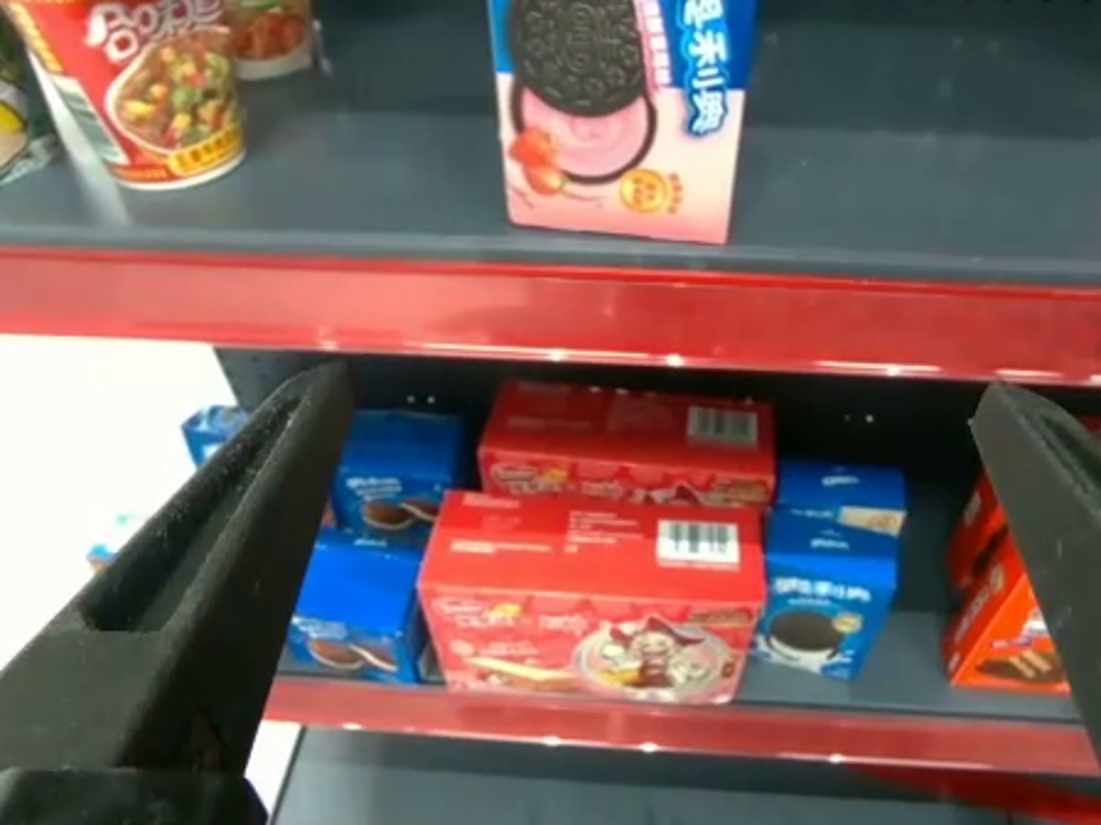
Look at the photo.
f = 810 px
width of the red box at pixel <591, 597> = 15 cm.
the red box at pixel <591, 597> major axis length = 24 cm.
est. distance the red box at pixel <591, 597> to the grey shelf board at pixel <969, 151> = 35 cm.
